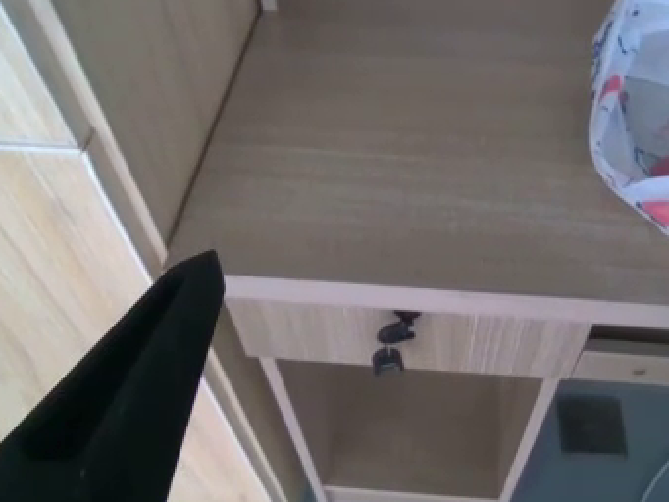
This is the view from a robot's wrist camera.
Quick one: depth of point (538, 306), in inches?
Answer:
17.5 inches
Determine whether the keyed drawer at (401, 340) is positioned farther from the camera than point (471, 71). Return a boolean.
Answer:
false
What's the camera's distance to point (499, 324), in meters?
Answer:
0.489 meters
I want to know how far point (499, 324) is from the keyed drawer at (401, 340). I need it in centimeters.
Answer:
7.7 centimeters
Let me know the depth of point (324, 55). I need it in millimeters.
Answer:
623 millimeters
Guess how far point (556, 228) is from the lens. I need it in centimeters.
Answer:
47.9 centimeters
